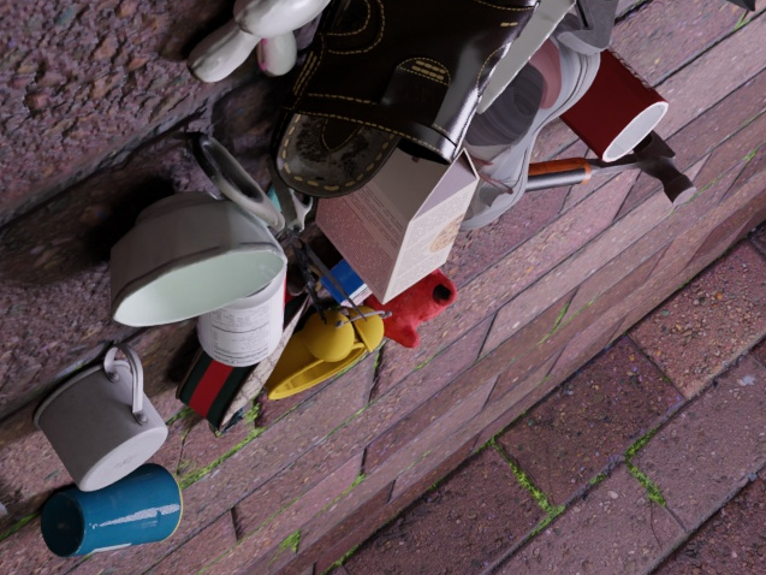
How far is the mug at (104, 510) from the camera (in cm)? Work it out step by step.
Edges: (42, 535), (181, 494)
True size ≈ 13.9 cm
Apparent size = sqrt((181 - 42)^2 + (535 - 494)^2) = 145 px
Focal length ≈ 1100 px
Distance = focal length * true size / apparent size = 1100 * 13.9 / 145 = 105.4 cm
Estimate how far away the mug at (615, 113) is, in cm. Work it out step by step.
Edges: (600, 54), (665, 114)
True size ≈ 8.5 cm
Apparent size = sqrt((665 - 600)^2 + (114 - 54)^2) = 88 px
Distance = focal length * true size / apparent size = 1100 * 8.5 / 88 = 106.2 cm
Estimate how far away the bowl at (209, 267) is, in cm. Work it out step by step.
Edges: (110, 261), (287, 261)
True size ≈ 11.7 cm
Apparent size = 287 - 110 = 177 px
Distance = focal length * true size / apparent size = 1100 * 11.7 / 177 = 72.7 cm
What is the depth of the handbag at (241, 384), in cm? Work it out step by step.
Edges: (305, 288), (220, 433)
True size ≈ 15.3 cm
Apparent size = sqrt((305 - 220)^2 + (433 - 288)^2) = 168 px
Distance = focal length * true size / apparent size = 1100 * 15.3 / 168 = 100.2 cm
